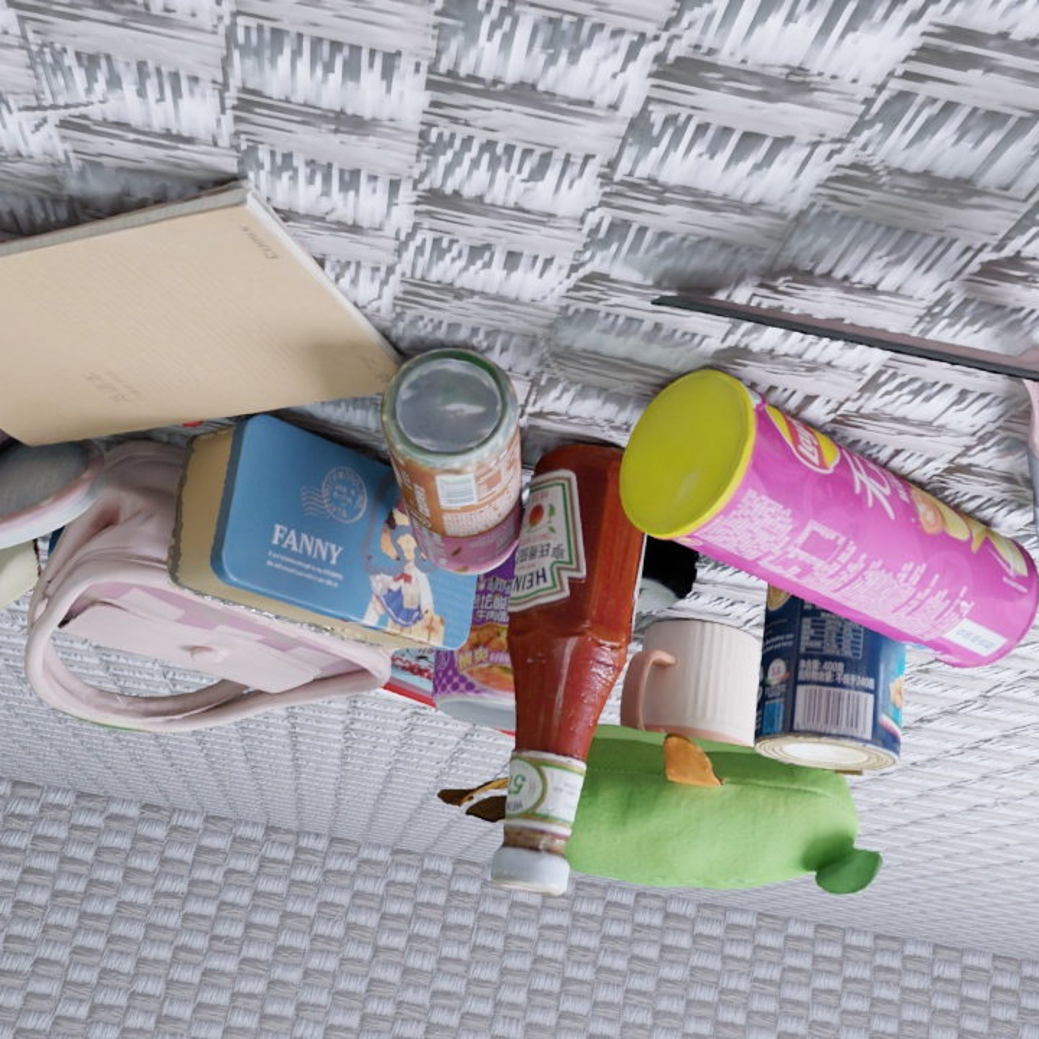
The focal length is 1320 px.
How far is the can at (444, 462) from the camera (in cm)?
61.0
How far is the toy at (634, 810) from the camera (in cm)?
77.5
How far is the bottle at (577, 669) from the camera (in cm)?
61.2
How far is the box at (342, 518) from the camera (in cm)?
67.9
